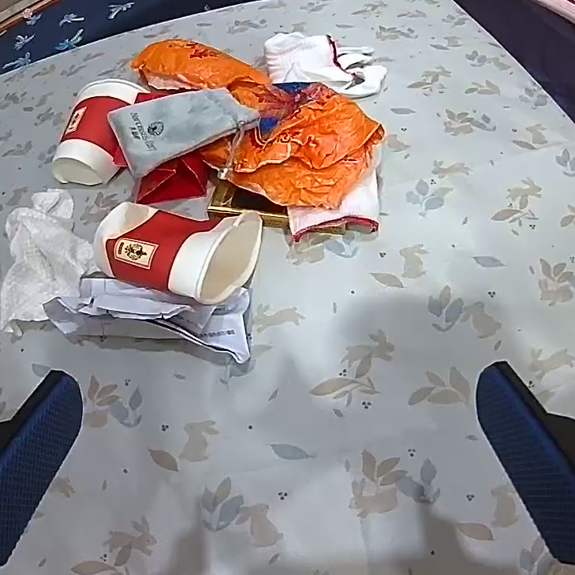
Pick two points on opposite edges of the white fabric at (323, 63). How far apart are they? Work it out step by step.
Physical span ≈ 10.9 cm
Endpoints: (263, 52), (385, 76)
Span in the image = √((385 − 263)² + (76 − 52)²) = 124 px
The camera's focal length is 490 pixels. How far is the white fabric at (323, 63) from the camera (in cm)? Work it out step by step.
Distance from the camera = focal length × physical span / span in the image = 490 × 10.9 / 124 = 43.1 cm
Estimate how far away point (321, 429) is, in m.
0.233
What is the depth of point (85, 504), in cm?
21.5
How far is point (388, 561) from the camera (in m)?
0.185
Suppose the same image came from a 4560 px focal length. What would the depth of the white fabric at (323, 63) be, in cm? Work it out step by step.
Distance from the camera = focal length × physical span / span in the image = 4560 × 10.9 / 124 = 400.8 cm
